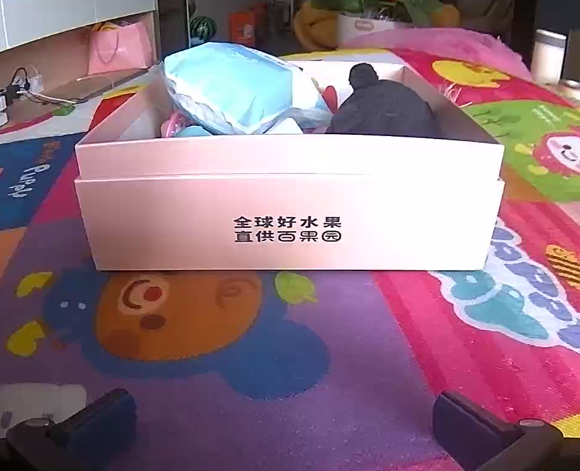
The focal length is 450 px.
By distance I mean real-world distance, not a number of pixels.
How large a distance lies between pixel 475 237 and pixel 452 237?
0.013 m

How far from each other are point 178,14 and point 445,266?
8.885 ft

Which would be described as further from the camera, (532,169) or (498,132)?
(498,132)

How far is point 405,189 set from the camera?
7.72 inches

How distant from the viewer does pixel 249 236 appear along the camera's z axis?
20.8 centimetres

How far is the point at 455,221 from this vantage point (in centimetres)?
20.4

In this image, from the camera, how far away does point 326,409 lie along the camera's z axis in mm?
150

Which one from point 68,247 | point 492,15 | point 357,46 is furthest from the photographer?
point 492,15

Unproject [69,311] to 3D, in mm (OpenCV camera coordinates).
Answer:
(-103, 34, 194)

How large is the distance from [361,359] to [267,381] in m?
0.038

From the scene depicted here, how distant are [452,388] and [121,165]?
165mm

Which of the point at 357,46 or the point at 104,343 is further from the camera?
the point at 357,46

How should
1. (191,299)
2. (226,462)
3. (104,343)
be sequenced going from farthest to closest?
(191,299) → (104,343) → (226,462)

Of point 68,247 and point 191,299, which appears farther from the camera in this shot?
point 68,247

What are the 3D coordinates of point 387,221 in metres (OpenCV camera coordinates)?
(0.044, -0.007, 0.204)

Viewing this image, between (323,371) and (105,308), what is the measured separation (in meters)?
0.104

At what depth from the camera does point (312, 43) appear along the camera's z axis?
6.213 ft

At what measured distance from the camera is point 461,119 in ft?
0.767

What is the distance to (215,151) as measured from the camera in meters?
0.189

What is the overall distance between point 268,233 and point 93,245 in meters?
0.087

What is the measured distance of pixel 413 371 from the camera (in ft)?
0.540

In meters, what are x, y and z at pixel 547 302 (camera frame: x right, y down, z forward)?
(0.134, 0.032, 0.208)

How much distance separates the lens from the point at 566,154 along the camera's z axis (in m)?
0.399
